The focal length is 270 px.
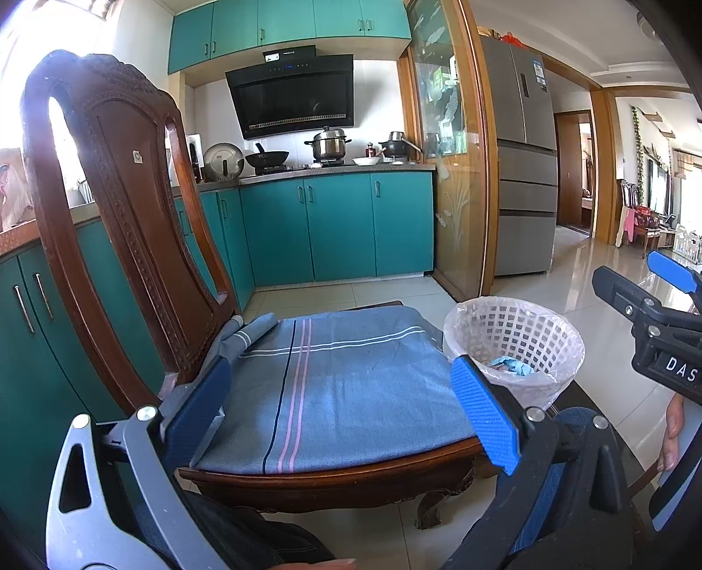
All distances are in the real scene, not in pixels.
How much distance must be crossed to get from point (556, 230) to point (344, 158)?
3505 mm

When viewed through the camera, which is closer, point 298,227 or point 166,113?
point 166,113

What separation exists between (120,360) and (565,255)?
10.951 ft

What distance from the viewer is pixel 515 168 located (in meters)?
1.436

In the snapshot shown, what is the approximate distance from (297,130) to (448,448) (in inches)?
87.46

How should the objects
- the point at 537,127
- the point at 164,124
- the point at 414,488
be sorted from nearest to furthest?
the point at 414,488, the point at 164,124, the point at 537,127

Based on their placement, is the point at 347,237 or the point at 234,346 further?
the point at 347,237

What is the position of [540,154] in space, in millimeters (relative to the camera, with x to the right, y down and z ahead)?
(1461, -927, 1386)

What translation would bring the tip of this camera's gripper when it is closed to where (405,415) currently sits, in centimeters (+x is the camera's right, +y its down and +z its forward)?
(9.2, 15.0, 20.4)

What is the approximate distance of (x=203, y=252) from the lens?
53.3 cm

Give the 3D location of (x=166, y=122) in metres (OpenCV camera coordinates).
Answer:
(-0.374, -0.346, 0.415)

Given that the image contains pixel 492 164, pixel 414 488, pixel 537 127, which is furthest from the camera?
pixel 537 127

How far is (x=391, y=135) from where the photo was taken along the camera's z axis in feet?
6.092

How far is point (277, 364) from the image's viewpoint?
0.481 metres

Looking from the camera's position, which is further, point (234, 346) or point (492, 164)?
point (492, 164)

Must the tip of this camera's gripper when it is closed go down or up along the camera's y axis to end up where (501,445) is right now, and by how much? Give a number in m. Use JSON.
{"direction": "down", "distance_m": 0.017}

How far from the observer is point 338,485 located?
0.861 ft

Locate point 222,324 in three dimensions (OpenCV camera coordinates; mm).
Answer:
(-233, 84, 496)

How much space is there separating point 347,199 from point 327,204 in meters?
0.137

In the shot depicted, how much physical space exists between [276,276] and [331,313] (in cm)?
129.8

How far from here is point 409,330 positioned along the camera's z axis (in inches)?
20.35

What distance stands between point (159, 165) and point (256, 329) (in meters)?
0.381

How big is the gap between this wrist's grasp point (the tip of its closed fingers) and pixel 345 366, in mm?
345

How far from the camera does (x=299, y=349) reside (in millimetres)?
516

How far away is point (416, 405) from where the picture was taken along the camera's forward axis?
34.8cm

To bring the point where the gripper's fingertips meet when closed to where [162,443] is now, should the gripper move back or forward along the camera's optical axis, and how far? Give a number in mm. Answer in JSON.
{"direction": "back", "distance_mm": 73}

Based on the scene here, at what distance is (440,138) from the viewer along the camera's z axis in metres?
1.482
